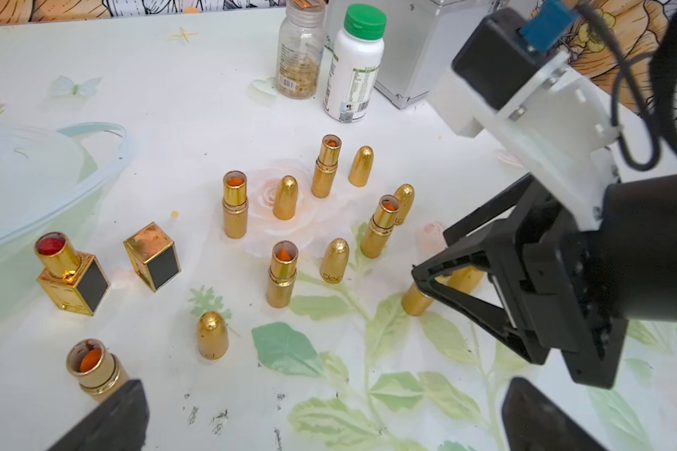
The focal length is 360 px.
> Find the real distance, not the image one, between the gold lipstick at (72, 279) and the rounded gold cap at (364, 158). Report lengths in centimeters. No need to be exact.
24 cm
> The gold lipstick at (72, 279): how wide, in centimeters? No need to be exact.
3 cm
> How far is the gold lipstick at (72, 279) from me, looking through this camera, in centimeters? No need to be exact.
22 cm
